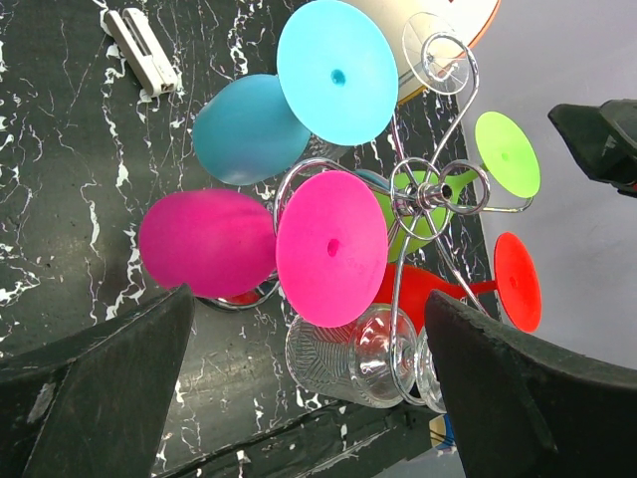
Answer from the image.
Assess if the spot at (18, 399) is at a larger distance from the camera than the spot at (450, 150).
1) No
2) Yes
1)
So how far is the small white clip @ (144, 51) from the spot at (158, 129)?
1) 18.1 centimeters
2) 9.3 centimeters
2)
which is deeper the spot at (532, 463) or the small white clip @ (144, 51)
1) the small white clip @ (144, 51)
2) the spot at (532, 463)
1)
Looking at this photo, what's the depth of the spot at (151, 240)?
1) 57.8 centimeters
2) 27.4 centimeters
2)
